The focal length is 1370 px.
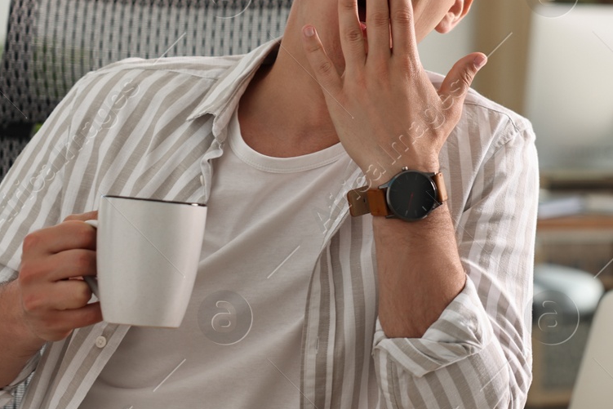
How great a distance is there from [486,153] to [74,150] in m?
0.41

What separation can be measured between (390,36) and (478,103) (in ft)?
0.62

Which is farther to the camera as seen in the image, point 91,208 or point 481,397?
point 91,208

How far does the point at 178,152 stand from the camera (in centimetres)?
136

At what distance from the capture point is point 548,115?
10.6 feet

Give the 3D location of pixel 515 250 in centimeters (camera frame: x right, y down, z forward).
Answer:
(19, 4, 127)

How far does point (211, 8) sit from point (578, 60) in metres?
1.76

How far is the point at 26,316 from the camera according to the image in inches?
42.5

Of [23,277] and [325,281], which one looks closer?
[23,277]

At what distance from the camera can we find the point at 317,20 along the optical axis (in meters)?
1.30

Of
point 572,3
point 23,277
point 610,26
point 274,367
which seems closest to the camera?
point 23,277

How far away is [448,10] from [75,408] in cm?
52

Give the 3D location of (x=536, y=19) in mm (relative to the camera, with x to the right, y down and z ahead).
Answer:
(528, -425, 3107)

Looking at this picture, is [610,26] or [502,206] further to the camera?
[610,26]

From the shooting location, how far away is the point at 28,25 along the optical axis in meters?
1.56

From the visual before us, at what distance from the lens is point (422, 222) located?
1136 millimetres

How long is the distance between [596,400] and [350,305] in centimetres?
50

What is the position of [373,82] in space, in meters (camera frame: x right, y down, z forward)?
(0.06, -0.11, 1.19)

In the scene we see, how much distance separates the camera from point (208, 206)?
4.39 ft

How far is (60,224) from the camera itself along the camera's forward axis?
105 cm

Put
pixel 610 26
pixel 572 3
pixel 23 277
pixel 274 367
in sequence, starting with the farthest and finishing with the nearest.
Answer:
pixel 572 3 > pixel 610 26 > pixel 274 367 > pixel 23 277

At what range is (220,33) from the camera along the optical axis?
1.58 meters

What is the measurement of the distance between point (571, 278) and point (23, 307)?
2938mm
